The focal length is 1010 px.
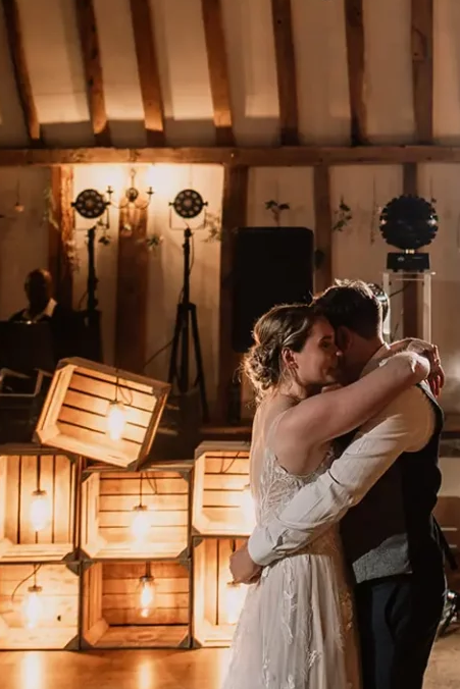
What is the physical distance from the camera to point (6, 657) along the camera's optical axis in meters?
4.95

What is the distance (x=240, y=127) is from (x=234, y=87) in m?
0.30

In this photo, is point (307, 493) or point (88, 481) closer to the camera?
point (307, 493)

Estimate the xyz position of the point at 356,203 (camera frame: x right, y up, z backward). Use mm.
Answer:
(939, 1046, -7437)

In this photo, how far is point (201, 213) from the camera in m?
7.52

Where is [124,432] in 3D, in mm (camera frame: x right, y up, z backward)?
(-526, -447, -5232)

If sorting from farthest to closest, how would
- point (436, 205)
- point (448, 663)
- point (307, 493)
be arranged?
point (436, 205) → point (448, 663) → point (307, 493)

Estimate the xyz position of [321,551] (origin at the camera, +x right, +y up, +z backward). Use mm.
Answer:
(213, -476, -2326)

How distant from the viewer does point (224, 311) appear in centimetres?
752

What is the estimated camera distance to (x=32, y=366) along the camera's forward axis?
21.5 ft

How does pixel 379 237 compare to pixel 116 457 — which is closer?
pixel 116 457

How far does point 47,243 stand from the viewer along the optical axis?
7626 mm

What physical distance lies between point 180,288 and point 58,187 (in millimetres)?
1149

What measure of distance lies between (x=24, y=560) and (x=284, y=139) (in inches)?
150

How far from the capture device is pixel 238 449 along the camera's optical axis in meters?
5.00

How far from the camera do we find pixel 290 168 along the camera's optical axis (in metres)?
7.47

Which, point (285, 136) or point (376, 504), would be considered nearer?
point (376, 504)

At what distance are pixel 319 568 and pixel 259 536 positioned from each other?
16 centimetres

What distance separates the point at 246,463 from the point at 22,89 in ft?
12.2

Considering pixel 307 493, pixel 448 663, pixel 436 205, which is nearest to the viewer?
pixel 307 493

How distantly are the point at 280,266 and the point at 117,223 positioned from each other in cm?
138

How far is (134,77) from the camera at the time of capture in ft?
24.1

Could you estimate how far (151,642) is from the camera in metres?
5.03
